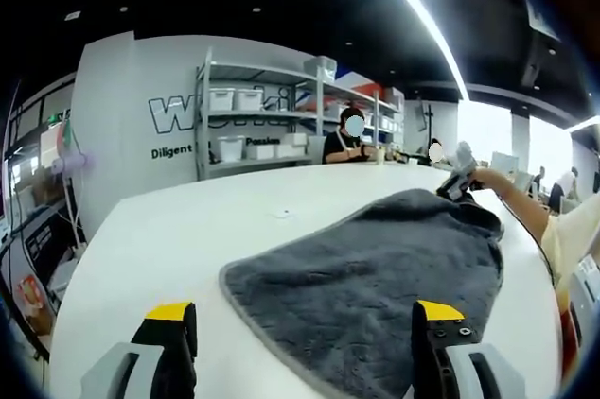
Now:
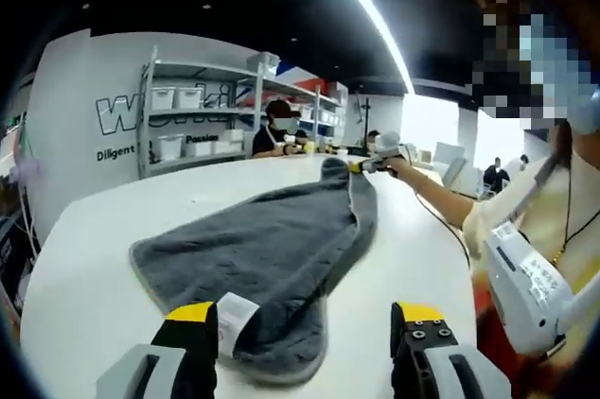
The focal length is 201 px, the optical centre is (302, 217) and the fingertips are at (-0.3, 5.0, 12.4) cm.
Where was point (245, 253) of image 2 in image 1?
[387, 288]
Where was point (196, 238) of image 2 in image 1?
[320, 267]
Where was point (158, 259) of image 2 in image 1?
[273, 294]
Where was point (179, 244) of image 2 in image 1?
[300, 274]
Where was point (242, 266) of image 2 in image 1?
[392, 306]
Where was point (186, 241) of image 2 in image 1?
[309, 271]
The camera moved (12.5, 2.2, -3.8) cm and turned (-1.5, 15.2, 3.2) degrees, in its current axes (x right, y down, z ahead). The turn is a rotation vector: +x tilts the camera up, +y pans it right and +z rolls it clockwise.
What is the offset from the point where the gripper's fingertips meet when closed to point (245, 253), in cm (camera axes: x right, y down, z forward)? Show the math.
In image 1: (387, 288)
Lens distortion: too large to triangulate
Depth by eye ~ 26.7 cm
Right of the camera ~ -7.9 cm
Down from the camera ~ 5.1 cm
Offset = (right, down, depth) - fingertips = (-7.9, 5.1, 26.7) - (-0.3, 5.0, 12.4) = (-7.6, 0.1, 14.3) cm
Between the fingers? no
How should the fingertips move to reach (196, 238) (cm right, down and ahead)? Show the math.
In image 1: (320, 267)
Lens distortion: too large to triangulate
Depth by eye ~ 27.6 cm
Right of the camera ~ -16.3 cm
Down from the camera ~ 3.3 cm
Offset = (right, down, depth) - fingertips = (-16.3, 3.3, 27.6) - (-0.3, 5.0, 12.4) = (-16.0, -1.7, 15.2) cm
Between the fingers? no
